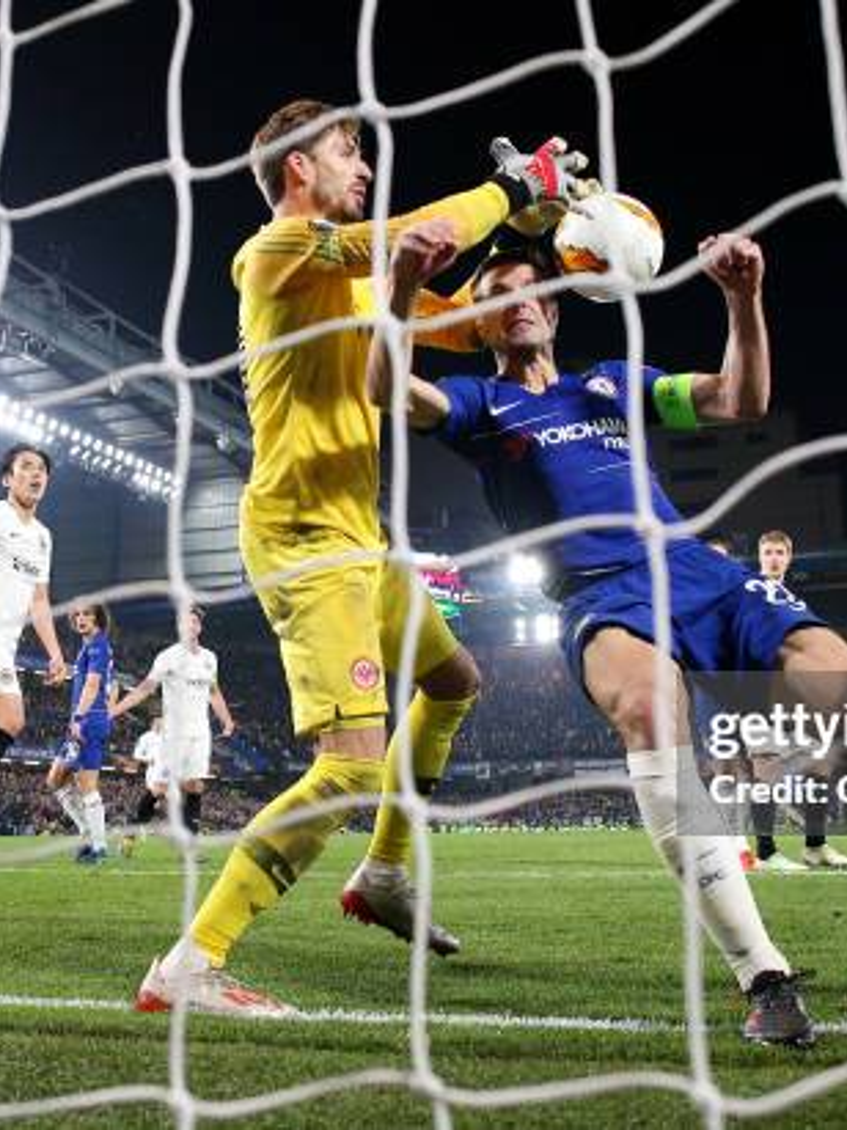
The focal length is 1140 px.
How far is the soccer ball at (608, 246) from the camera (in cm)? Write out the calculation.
Edges: (608, 192), (608, 302)
Real span ~ 28.8 cm
Apparent span = 302 - 192 = 110 px
Distance = focal length * real span / apparent span = 1140 * 28.8 / 110 = 298.5 cm
